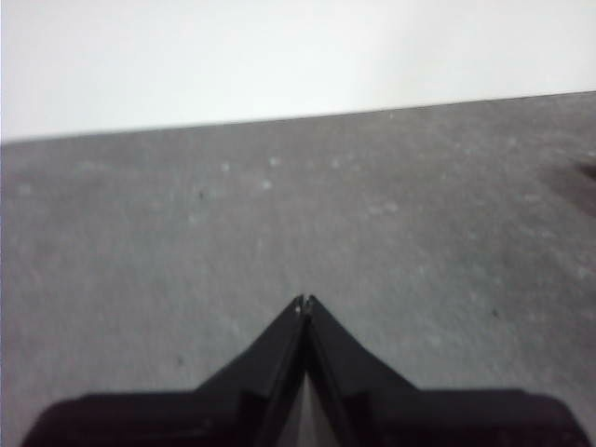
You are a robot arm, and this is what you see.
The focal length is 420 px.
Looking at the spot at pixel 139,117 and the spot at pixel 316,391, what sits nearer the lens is the spot at pixel 316,391.
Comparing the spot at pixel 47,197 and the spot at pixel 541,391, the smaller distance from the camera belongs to the spot at pixel 541,391.
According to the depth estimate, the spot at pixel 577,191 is 473 mm from the camera.
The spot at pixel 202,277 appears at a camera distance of 355 mm.
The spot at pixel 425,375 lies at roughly 263 mm from the camera.
